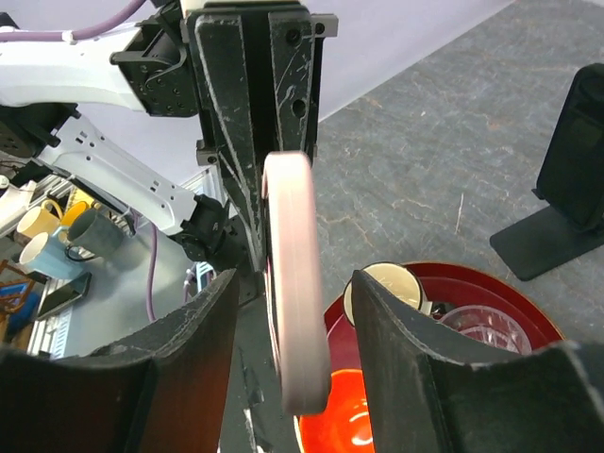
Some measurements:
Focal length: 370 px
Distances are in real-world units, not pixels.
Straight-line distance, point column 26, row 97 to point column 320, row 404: 41.9 cm.
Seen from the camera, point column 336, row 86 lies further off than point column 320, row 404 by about 72.6 cm.
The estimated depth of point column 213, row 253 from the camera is 59.1 cm.
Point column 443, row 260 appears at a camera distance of 49.0 cm.
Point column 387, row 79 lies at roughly 76.9 cm from the camera.
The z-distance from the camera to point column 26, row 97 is 36.0 cm.
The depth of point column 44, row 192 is 123.2 cm.
